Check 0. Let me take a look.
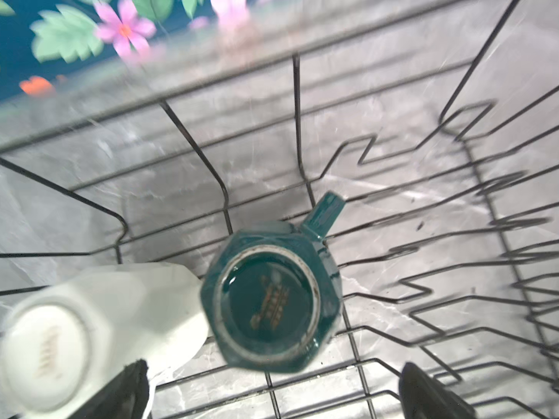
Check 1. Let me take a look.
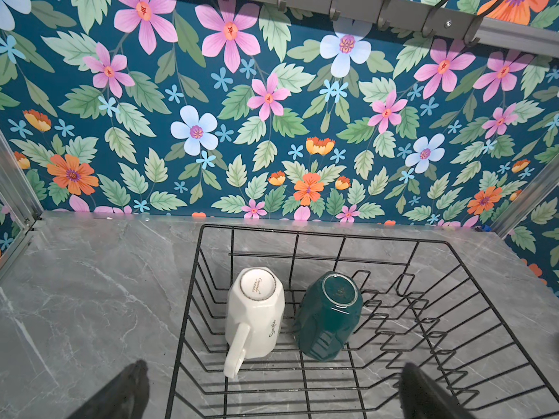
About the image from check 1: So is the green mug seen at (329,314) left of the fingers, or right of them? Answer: right
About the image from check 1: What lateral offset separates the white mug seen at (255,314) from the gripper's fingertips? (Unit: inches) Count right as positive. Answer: -0.8
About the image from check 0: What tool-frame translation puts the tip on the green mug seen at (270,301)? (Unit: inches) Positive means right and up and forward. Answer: [0.0, 0.5, 1.0]
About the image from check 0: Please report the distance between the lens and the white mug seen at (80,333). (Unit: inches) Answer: 4.6
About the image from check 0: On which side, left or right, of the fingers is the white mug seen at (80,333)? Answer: left
